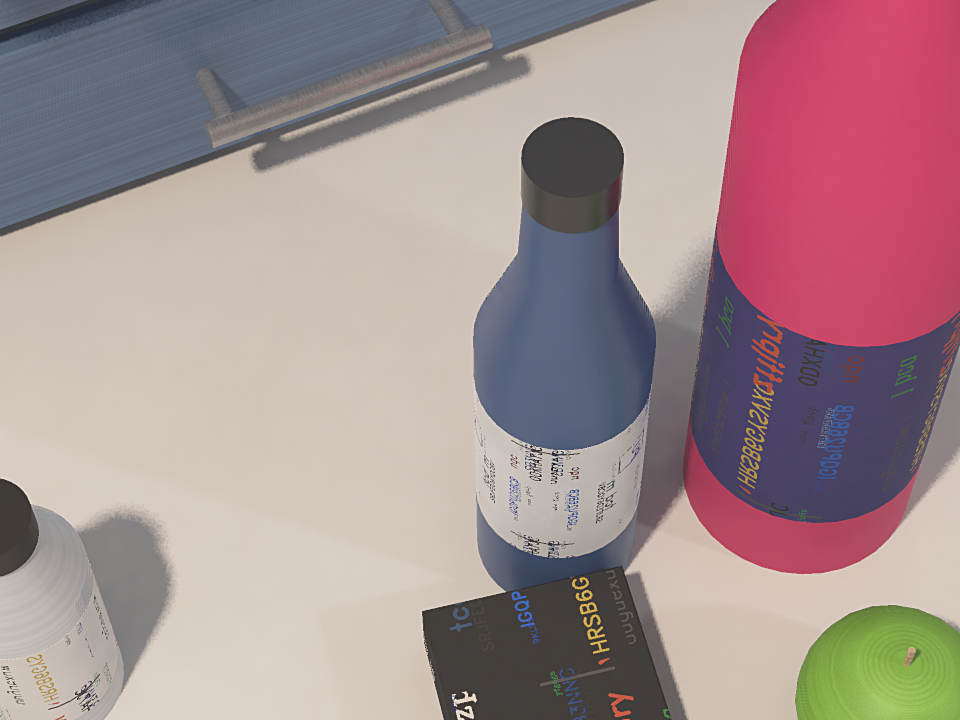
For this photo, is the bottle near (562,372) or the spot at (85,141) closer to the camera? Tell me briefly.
It looks like the bottle near (562,372) is nearer.

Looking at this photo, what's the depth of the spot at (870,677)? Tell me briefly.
It's roughly 709 mm from the lens.

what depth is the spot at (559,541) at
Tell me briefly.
The spot at (559,541) sits about 747 mm away.

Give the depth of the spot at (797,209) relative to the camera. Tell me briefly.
625 mm from the camera.

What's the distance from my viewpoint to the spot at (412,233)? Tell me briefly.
About 887 mm from the camera.

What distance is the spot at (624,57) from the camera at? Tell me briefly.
Roughly 940 mm.

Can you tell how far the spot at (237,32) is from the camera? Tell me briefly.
Close to 846 mm.

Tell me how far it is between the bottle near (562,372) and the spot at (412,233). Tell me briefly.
Just about 235 mm.

